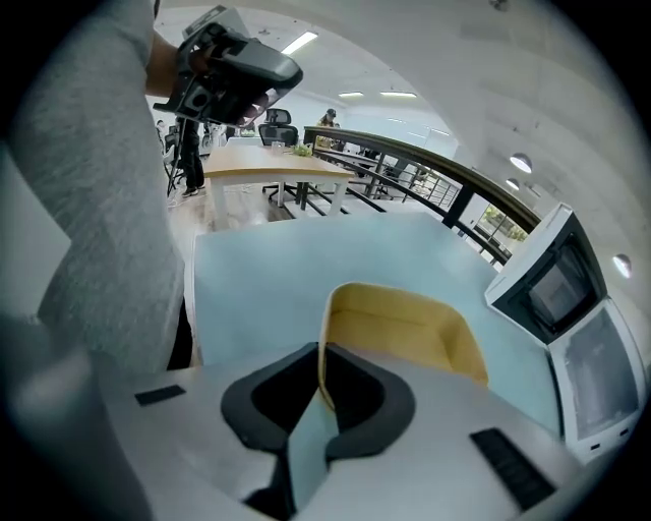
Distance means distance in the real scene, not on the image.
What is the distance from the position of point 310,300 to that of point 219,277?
0.121 meters

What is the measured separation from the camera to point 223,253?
202 millimetres

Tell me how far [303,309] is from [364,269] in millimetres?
119

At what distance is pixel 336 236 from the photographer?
0.942ft

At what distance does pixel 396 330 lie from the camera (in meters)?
0.151

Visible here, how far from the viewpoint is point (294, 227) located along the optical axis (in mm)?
283

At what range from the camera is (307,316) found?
0.531ft

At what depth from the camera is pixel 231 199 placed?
6.043ft

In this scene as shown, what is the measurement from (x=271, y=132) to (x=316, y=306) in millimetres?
1888

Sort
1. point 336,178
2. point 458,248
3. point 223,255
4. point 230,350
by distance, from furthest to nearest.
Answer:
point 336,178
point 458,248
point 223,255
point 230,350

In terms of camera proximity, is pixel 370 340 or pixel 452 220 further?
pixel 452 220

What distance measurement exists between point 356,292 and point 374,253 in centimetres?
14.3

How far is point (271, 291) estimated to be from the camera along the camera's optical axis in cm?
17.6

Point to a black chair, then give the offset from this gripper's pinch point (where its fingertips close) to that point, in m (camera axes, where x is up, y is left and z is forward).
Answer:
[274, 131], offset (1.435, 0.533, 1.170)

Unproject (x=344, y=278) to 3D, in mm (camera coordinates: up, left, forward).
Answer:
(-22, -27, 214)

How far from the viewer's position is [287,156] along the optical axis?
3.000ft

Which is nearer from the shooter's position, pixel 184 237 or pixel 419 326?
pixel 419 326

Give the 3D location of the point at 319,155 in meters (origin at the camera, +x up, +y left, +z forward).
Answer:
(0.968, 0.050, 1.209)
